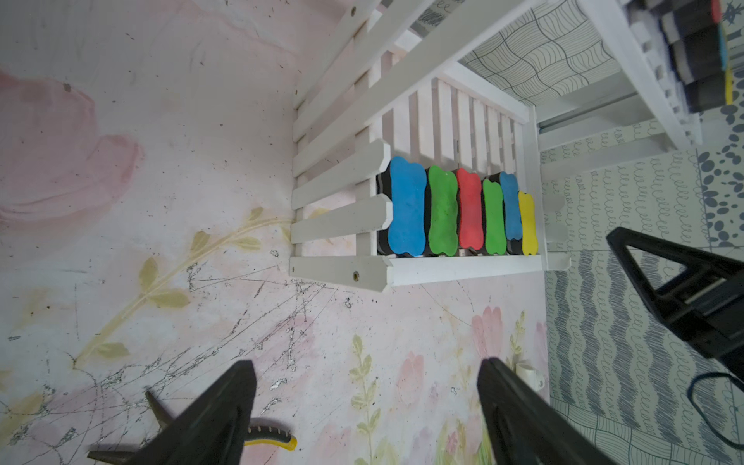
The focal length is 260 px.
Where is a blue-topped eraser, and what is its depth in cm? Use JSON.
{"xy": [507, 179], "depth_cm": 28.9}
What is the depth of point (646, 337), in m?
0.554
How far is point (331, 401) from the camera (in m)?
0.310
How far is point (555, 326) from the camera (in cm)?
69.2
